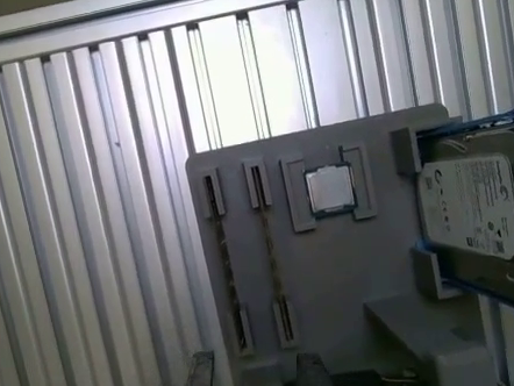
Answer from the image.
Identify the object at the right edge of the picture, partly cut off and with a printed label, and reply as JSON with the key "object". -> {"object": "hard drive"}
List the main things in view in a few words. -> Gray holder board, CPU, hard drive, two slotted modules, ridged metal surface, dark gripper tips
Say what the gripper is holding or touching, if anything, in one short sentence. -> The gripper doesn't appear to be holding anything.
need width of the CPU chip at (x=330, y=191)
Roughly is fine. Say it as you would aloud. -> Three centimetres.
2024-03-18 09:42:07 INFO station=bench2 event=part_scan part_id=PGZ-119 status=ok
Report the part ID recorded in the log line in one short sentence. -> The recorded part ID is PGZ-119.
